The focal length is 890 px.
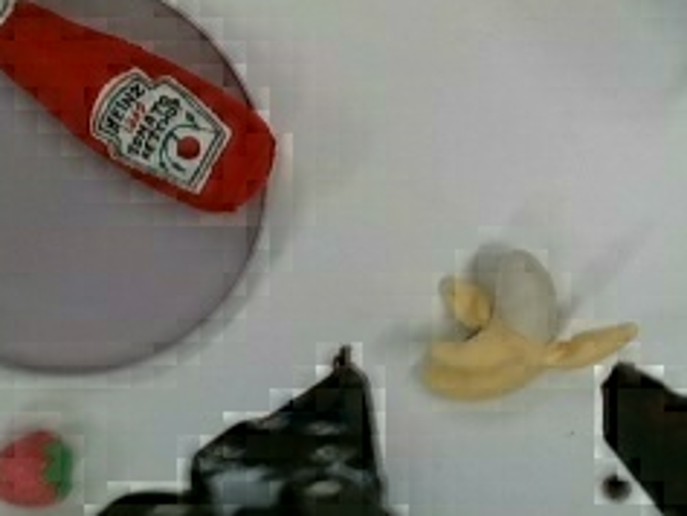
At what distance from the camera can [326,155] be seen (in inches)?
22.30

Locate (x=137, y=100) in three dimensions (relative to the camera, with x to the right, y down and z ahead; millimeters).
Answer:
(-116, -89, 497)

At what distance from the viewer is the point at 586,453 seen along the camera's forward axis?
22.84 inches

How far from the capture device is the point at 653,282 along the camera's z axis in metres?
0.577

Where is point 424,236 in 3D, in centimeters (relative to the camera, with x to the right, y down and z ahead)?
(5.2, -1.4, 57.2)

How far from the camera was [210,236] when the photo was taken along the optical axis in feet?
1.844

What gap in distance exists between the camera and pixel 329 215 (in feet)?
1.856

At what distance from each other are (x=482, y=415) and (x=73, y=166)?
0.304 meters

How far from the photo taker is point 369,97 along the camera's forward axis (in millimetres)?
568

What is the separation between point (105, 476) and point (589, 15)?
1.403 feet

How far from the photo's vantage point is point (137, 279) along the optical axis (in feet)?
1.837

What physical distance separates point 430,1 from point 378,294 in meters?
0.190

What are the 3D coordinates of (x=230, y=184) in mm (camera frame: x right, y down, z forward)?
(-65, -42, 508)

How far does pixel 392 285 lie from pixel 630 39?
0.220 meters

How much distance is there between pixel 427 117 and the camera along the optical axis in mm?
571

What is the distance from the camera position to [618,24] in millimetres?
578

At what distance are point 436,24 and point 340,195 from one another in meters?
0.126

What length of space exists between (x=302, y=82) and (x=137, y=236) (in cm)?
14.3
